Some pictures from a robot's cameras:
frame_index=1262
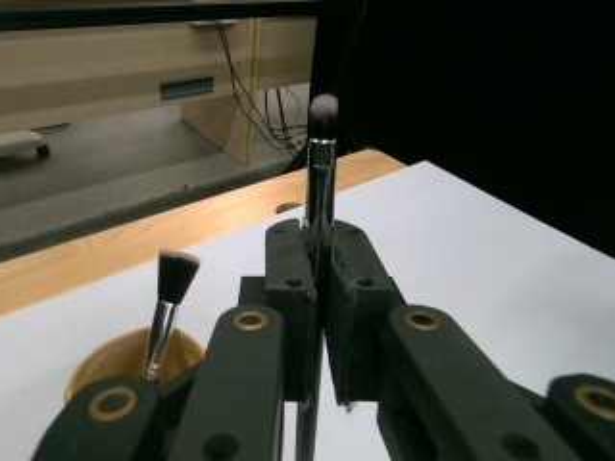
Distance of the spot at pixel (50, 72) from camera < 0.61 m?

No.

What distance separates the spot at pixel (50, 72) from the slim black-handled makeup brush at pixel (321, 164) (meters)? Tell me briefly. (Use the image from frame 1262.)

That's roughly 1.38 m.

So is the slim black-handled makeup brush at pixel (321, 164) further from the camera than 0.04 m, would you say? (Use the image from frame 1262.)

Yes.

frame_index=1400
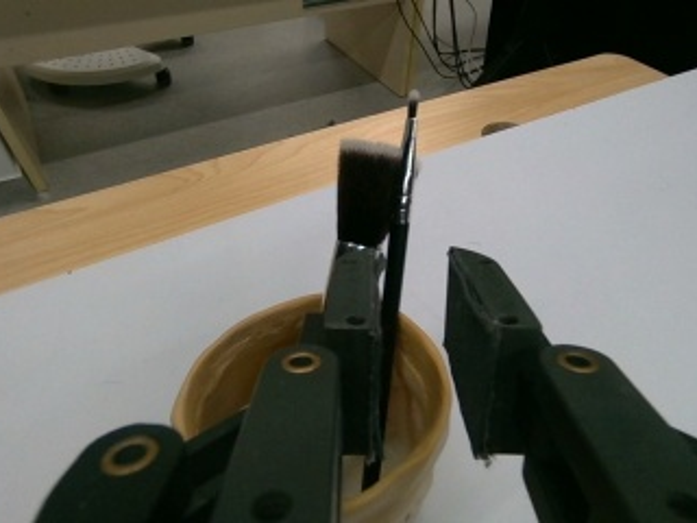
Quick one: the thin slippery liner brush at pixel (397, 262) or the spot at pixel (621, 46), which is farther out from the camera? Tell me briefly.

The farther one is the spot at pixel (621, 46).

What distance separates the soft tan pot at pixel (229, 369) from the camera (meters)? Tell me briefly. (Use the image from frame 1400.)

Its depth is about 0.14 m.

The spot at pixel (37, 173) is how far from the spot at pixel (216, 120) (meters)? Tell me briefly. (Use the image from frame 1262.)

About 0.78 m, straight-line.

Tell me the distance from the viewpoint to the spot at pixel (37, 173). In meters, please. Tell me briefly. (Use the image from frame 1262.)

About 1.57 m.

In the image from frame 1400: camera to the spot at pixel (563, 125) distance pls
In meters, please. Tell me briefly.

That's 0.38 m.

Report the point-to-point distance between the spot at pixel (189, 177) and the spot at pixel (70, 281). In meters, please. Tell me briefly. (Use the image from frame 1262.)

Around 1.36 m, point to point.

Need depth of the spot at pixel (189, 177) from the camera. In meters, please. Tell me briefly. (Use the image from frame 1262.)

I'd say 1.70 m.

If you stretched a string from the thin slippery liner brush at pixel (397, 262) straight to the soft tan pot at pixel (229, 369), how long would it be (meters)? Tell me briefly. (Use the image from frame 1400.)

~0.06 m

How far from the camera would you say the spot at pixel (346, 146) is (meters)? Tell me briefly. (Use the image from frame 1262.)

Its depth is about 1.65 m.

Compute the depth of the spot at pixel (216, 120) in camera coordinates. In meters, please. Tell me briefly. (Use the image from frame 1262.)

I'd say 1.87 m.

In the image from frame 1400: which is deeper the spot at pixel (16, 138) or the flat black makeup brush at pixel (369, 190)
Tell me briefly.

The spot at pixel (16, 138) is more distant.

